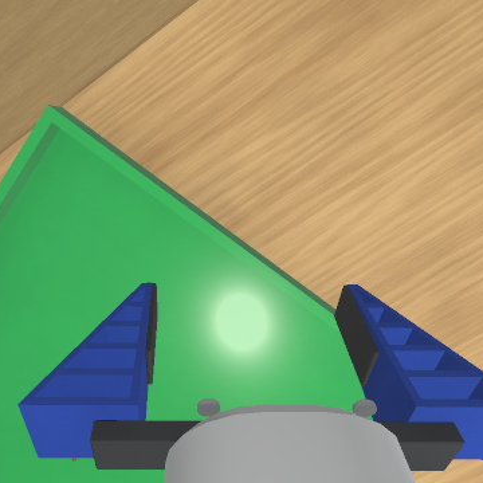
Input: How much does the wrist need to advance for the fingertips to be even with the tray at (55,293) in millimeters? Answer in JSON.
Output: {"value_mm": 57}
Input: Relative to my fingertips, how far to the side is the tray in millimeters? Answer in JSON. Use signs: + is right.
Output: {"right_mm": -91}
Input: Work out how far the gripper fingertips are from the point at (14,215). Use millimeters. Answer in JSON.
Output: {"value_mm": 131}
